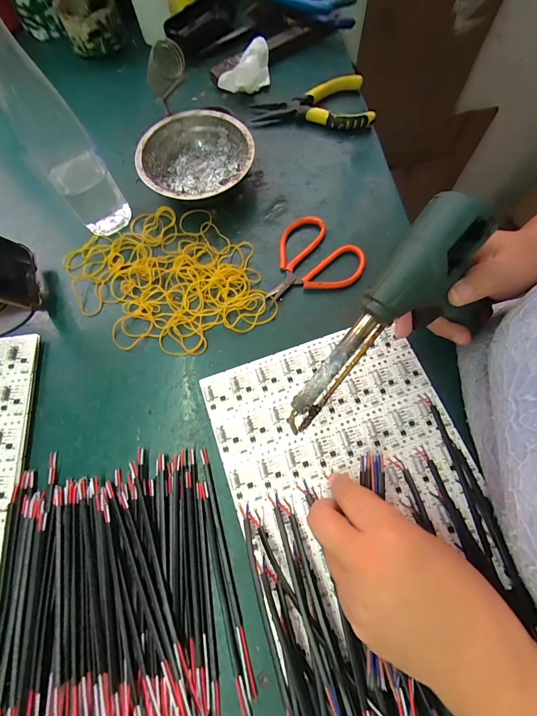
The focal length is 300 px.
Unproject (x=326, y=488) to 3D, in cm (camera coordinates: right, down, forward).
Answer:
(4.9, 11.0, 25.6)

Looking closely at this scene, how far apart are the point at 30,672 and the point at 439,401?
38.0 centimetres

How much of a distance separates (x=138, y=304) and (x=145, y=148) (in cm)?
17.8

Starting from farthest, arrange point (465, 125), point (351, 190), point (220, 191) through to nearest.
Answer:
1. point (465, 125)
2. point (351, 190)
3. point (220, 191)

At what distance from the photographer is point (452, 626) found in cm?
15.6

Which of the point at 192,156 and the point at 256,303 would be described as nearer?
the point at 256,303

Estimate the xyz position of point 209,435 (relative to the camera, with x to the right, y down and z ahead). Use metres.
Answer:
(-0.053, 0.070, 0.274)

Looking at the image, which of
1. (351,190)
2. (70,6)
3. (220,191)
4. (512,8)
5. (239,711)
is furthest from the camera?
(512,8)

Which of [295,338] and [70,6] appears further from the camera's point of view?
[70,6]

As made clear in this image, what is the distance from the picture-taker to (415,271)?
188 mm

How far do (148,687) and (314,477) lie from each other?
184 millimetres

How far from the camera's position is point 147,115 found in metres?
0.40

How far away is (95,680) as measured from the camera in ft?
0.71

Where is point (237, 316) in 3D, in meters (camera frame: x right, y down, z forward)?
(-0.032, -0.043, 0.311)

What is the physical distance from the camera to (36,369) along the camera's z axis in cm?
29.5

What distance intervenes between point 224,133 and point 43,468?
1.294ft

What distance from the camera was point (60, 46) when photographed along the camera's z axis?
44.2 cm

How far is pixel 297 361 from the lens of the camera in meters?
0.29

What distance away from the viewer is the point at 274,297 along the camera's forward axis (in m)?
0.32

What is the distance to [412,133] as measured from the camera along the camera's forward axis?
0.60m

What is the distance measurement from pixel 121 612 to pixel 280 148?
0.48 meters

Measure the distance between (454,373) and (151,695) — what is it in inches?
13.59

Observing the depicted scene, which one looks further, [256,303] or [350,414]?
[256,303]
